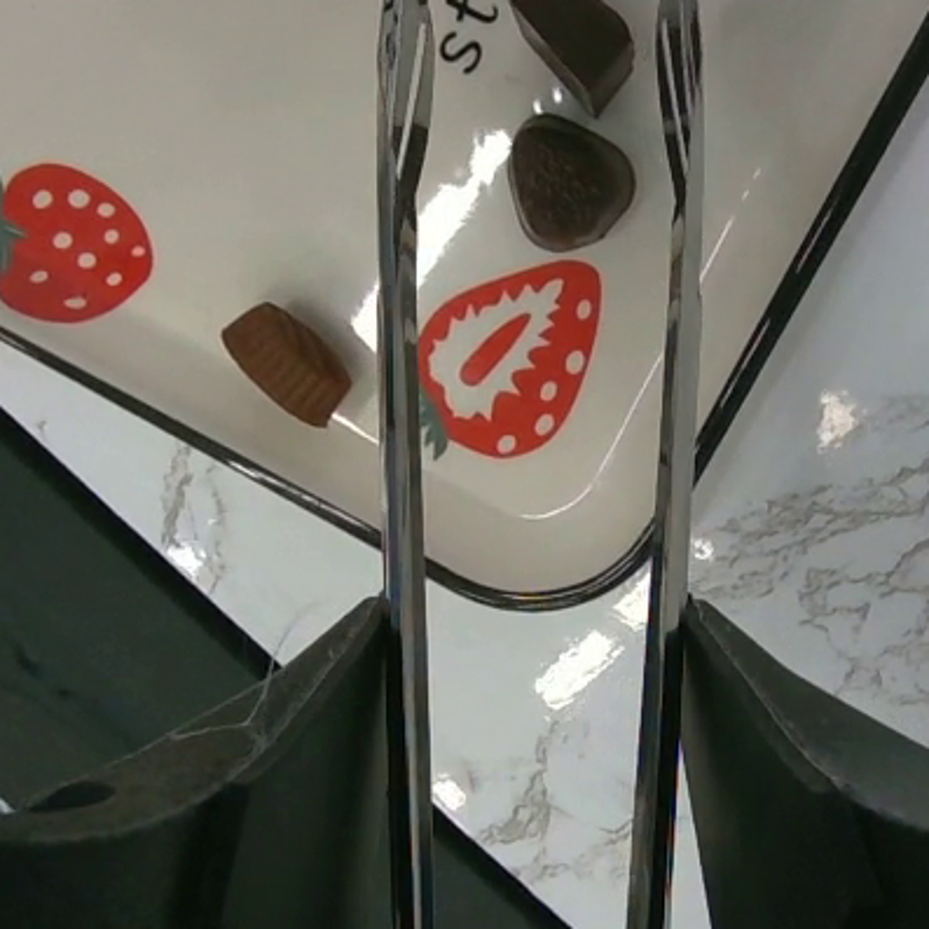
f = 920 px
camera-to-strawberry-print tray distance:
26 cm.
the dark chocolate at pixel <574, 186> width estimate:
3 cm.
